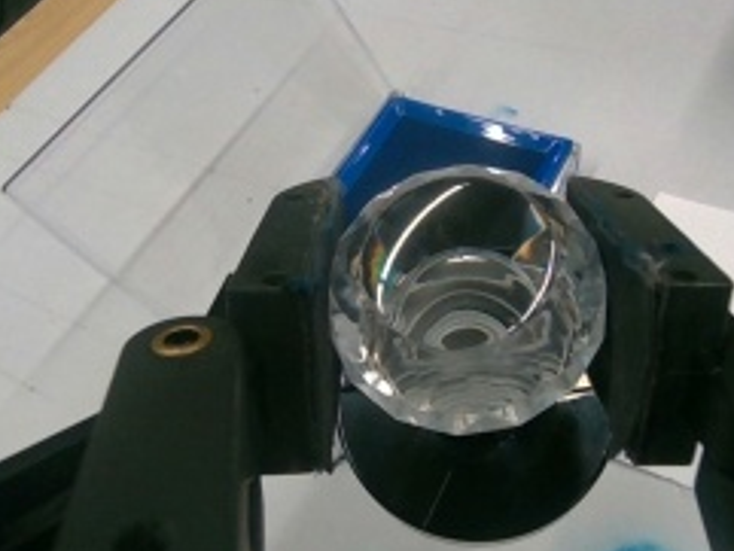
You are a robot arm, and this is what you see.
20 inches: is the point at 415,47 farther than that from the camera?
no
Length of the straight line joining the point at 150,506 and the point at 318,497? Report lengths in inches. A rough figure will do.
7 inches
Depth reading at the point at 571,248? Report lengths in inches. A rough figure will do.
4 inches
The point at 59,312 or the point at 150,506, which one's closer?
the point at 150,506
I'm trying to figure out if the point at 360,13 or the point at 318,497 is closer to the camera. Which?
the point at 318,497
